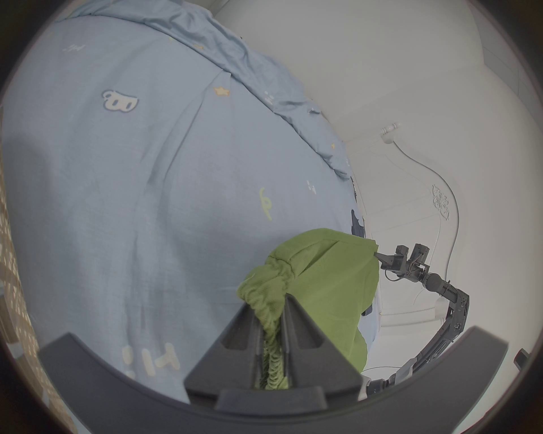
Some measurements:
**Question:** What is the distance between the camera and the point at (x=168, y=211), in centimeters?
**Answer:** Roughly 11.8 cm.

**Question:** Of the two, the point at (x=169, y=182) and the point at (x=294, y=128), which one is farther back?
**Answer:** The point at (x=294, y=128).

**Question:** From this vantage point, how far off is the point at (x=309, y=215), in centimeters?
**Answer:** Roughly 32.0 cm.

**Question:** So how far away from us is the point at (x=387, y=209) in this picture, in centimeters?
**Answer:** Roughly 82.1 cm.

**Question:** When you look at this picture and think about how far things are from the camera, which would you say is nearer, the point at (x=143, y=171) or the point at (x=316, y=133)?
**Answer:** The point at (x=143, y=171).

